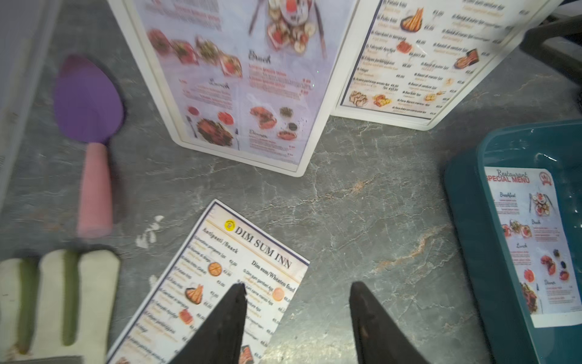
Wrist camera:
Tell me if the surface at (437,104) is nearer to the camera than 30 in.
Yes.
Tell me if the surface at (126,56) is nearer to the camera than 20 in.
Yes.
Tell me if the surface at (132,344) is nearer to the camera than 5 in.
No.
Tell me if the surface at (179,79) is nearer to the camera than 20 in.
Yes.
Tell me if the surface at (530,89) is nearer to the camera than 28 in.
Yes.
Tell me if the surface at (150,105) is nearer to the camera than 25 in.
Yes.
